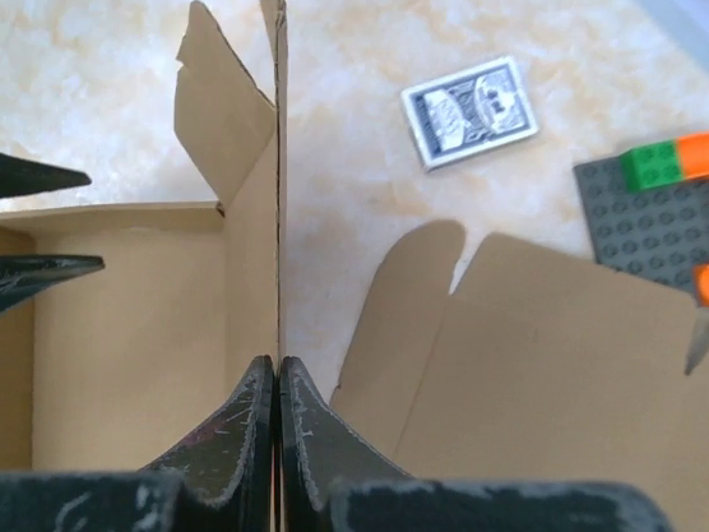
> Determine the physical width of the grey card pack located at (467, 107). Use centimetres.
approximately 6.4 centimetres
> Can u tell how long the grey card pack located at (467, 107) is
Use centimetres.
approximately 9.2 centimetres
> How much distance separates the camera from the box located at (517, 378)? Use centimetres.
approximately 42.4 centimetres
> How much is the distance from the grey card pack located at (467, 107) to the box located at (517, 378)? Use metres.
approximately 0.212 metres
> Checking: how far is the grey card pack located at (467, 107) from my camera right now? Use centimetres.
approximately 42.4 centimetres
